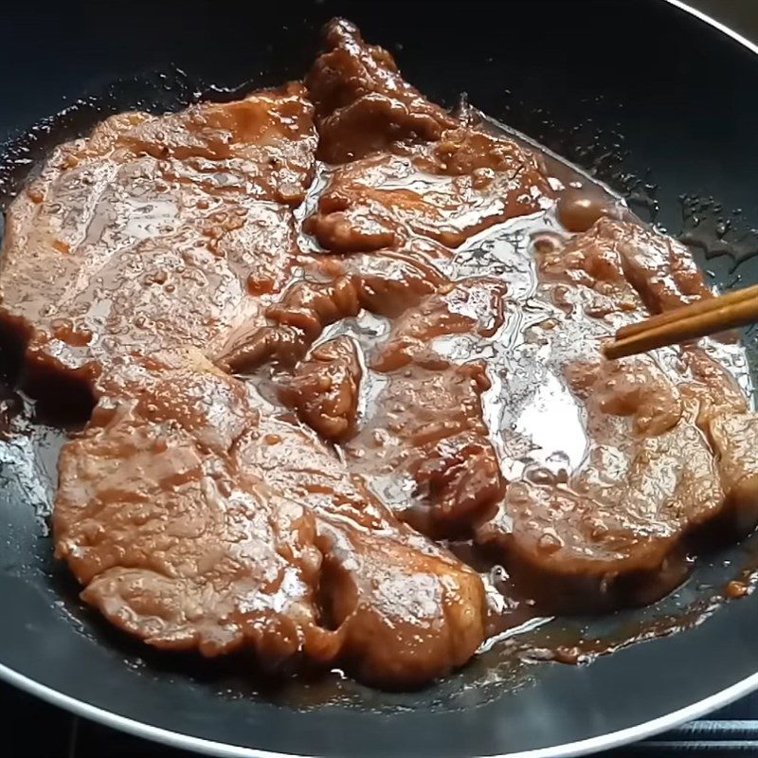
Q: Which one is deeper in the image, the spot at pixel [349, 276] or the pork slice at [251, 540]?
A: the spot at pixel [349, 276]
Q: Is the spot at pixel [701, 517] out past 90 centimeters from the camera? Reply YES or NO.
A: NO
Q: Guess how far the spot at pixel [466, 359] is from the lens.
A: 19.6 inches
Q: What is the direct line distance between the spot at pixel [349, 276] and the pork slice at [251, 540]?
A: 4.5 inches
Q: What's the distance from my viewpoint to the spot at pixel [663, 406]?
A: 19.1 inches
